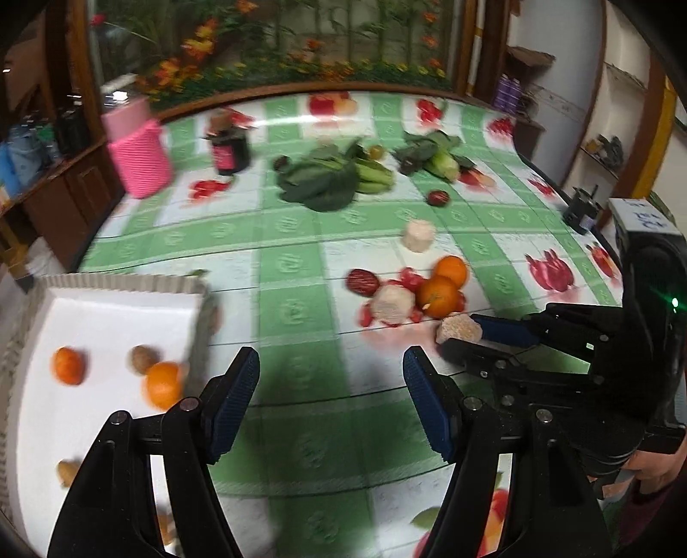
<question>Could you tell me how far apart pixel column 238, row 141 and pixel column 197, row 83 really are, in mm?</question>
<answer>It comes to 921 millimetres.</answer>
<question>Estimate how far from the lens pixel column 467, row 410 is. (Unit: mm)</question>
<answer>I'd say 69 millimetres.</answer>
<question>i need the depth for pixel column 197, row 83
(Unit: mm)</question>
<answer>775 millimetres from the camera.</answer>
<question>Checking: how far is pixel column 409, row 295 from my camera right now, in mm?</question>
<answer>Close to 180 millimetres.</answer>
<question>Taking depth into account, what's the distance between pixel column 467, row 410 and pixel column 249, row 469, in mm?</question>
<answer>Approximately 127 millimetres.</answer>
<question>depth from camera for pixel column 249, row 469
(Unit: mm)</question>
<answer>It's about 122 millimetres away.</answer>
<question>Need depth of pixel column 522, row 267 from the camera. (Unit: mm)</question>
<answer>Around 229 millimetres.</answer>
